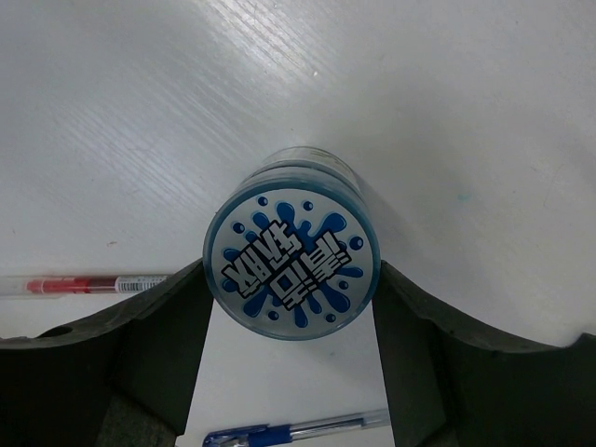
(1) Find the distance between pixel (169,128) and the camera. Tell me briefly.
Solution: Pixel (169,128) sits about 19 centimetres away.
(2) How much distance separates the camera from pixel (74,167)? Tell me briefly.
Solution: About 19 centimetres.
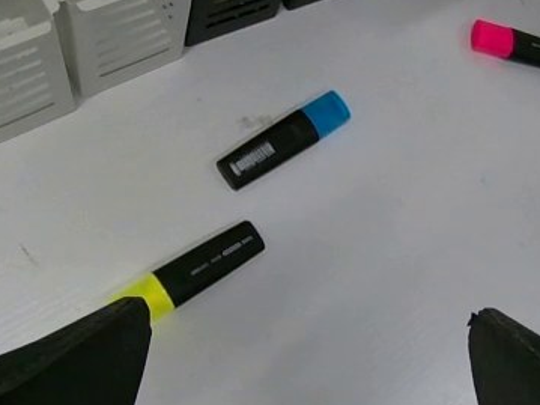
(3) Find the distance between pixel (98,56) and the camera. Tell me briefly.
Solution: Pixel (98,56) sits about 37 centimetres away.
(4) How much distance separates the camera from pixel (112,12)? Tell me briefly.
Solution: About 33 centimetres.
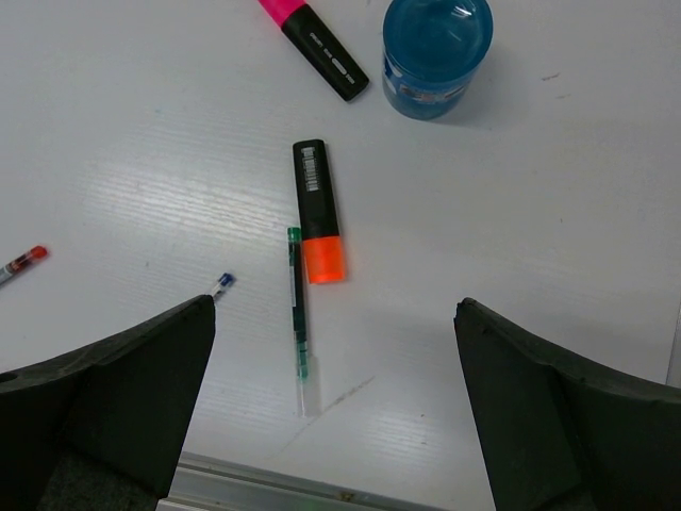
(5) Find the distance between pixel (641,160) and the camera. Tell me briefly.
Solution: Pixel (641,160) sits about 30 centimetres away.
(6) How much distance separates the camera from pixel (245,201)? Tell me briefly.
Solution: About 32 centimetres.
